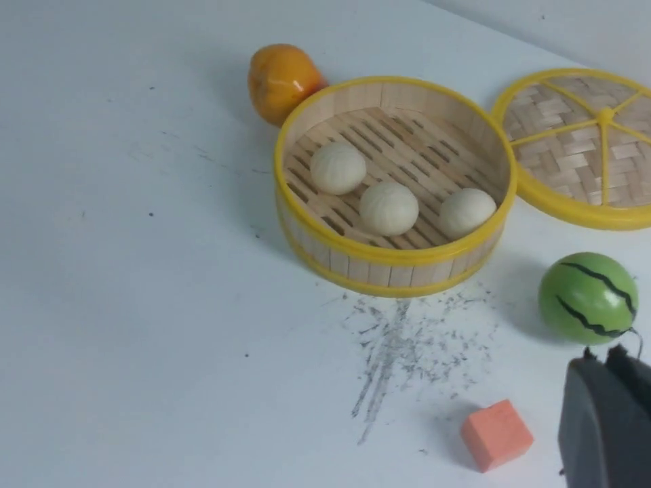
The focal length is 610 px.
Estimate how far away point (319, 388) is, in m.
0.495
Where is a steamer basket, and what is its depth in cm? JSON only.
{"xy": [430, 141], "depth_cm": 62.4}
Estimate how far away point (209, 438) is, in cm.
46.9
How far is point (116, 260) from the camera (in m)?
0.564
